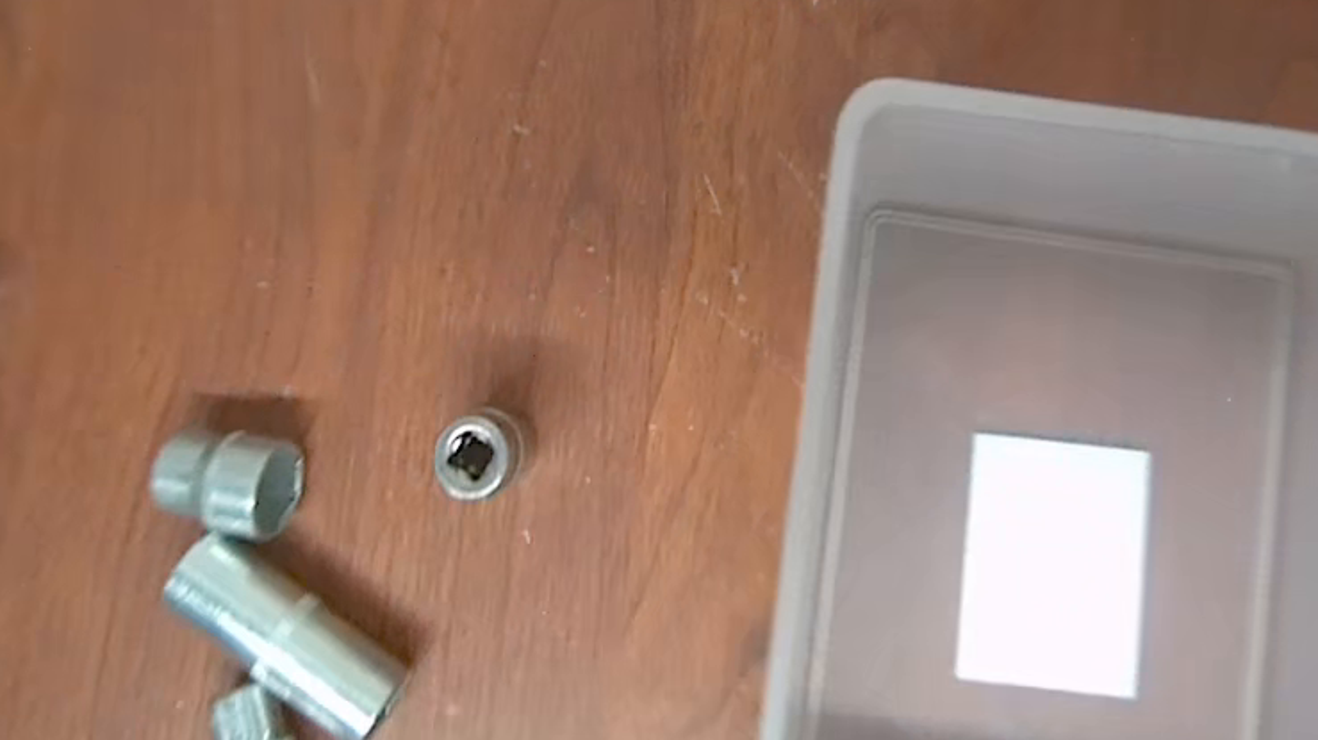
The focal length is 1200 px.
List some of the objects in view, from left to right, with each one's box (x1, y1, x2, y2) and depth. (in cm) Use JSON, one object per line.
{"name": "silver metal socket", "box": [150, 428, 305, 542], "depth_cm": 24.0}
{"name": "silver metal socket", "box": [432, 408, 526, 503], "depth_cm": 25.1}

